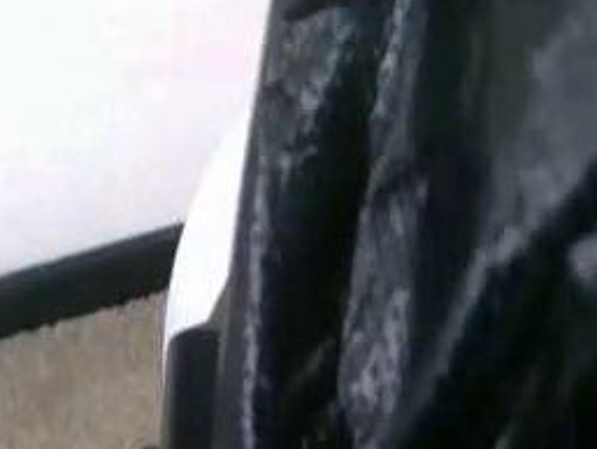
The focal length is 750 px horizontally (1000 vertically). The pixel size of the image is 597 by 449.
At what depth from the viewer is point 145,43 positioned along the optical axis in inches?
20.03

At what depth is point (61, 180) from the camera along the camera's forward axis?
0.539 metres

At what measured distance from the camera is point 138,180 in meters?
0.574

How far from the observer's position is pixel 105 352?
607 mm

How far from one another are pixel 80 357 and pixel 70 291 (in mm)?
41

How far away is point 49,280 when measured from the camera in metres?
0.585

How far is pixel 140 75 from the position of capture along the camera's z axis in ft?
1.713

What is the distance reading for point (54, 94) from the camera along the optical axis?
497 millimetres

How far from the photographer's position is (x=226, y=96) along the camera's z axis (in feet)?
1.866

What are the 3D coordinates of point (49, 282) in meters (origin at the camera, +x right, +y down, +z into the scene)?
(-0.199, 0.035, 0.587)

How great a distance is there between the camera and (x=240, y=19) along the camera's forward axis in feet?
1.760

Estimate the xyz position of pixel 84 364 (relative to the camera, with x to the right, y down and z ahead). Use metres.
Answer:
(-0.175, 0.086, 0.598)

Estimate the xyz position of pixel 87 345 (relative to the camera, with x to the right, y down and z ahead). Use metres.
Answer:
(-0.175, 0.075, 0.607)
